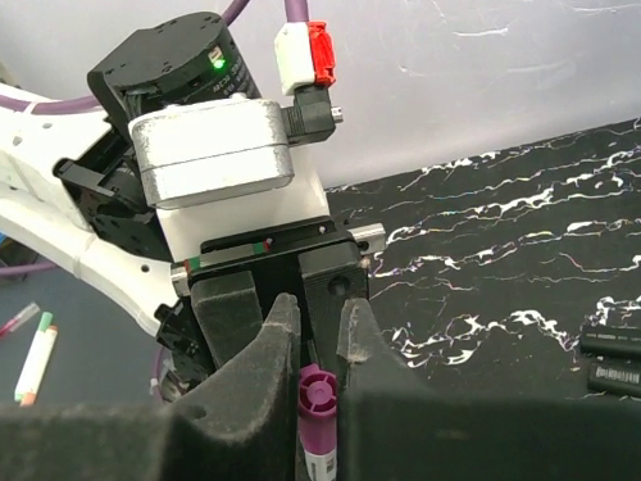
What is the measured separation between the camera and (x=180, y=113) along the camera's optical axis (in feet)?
0.52

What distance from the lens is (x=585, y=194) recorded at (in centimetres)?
59.0

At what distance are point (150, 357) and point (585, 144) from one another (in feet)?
1.84

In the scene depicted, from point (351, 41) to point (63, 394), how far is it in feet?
1.68

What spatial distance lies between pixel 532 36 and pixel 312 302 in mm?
542

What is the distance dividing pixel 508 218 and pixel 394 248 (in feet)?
0.43

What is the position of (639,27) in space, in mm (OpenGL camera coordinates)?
(358, 239, -599)

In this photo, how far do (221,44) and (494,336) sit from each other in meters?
0.39

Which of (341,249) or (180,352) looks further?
(180,352)

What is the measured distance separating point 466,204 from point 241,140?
51.9 centimetres

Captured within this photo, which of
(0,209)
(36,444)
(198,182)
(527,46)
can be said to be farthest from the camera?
(527,46)

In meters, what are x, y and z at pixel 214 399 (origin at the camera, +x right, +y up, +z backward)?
(-0.015, -0.023, -0.080)

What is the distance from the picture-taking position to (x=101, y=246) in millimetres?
449

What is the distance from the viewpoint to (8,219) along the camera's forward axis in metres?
0.44

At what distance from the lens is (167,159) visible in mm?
154

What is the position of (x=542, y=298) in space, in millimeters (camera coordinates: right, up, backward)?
(215, -56, -524)

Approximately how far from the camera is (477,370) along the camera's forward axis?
0.50 m

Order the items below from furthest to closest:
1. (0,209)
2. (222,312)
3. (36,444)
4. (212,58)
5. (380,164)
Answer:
(380,164) → (0,209) → (212,58) → (222,312) → (36,444)

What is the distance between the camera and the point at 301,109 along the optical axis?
0.542 feet

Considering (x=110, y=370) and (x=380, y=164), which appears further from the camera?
(x=380, y=164)

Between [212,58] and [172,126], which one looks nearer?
[172,126]

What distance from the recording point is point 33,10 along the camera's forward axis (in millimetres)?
611

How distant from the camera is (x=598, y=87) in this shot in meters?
0.65
